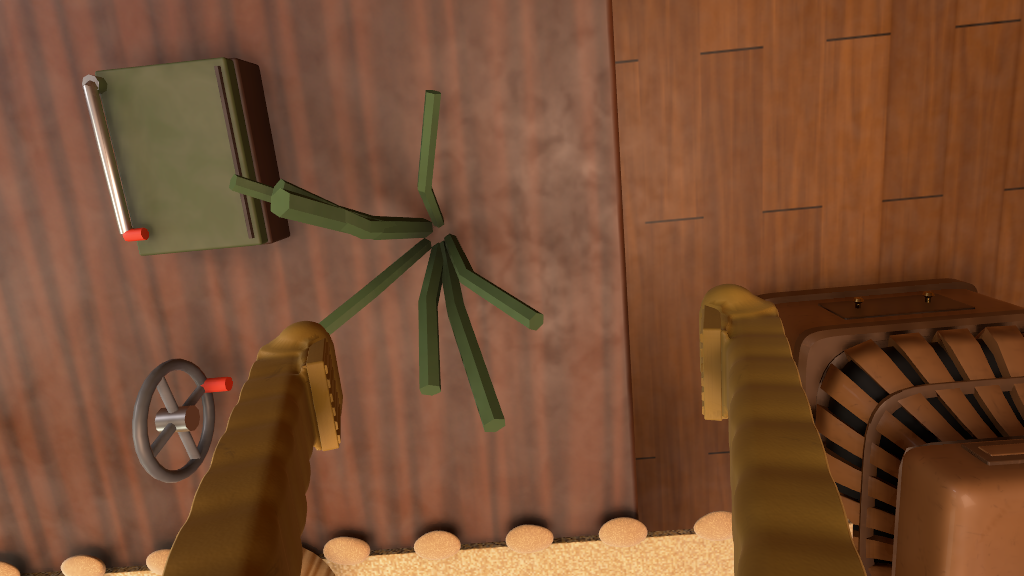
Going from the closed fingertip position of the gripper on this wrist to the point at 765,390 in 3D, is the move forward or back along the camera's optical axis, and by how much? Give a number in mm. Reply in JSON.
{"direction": "back", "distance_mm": 89}

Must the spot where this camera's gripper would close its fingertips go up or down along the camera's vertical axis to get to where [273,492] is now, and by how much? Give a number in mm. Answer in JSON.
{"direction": "down", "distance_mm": 19}

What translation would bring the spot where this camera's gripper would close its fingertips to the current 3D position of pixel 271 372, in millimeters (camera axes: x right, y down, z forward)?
(-82, 3, -38)

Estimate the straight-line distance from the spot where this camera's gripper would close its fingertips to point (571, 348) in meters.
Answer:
0.44

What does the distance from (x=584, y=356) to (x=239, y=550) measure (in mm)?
577

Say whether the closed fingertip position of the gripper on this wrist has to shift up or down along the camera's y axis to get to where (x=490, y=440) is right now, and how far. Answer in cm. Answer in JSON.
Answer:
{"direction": "down", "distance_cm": 15.7}

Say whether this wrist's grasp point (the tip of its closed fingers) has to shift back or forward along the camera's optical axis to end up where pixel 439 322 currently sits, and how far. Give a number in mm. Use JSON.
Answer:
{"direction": "forward", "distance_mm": 426}

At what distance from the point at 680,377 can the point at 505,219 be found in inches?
40.01

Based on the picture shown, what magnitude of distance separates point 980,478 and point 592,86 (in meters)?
0.75

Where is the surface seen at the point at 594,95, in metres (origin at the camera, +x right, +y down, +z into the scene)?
(0.085, -0.198, 0.598)

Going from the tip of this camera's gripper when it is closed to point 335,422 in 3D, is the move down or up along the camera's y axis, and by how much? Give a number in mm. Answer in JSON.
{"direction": "down", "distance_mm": 21}

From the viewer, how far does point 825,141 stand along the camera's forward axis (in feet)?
4.42

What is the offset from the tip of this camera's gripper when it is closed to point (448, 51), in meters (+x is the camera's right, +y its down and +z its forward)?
(-0.067, -0.266, 0.359)

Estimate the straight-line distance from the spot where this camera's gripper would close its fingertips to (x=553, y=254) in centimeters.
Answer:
41.2

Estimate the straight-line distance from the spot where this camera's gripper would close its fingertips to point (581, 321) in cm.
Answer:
42.9

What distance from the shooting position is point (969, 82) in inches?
51.62

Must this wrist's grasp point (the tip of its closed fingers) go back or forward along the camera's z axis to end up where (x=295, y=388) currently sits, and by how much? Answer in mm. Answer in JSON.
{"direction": "back", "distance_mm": 51}

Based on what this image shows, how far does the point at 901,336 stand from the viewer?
41.97 inches

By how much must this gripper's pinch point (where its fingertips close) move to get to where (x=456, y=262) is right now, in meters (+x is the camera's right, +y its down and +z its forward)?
(-0.050, -0.047, 0.271)

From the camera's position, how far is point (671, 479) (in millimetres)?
1561
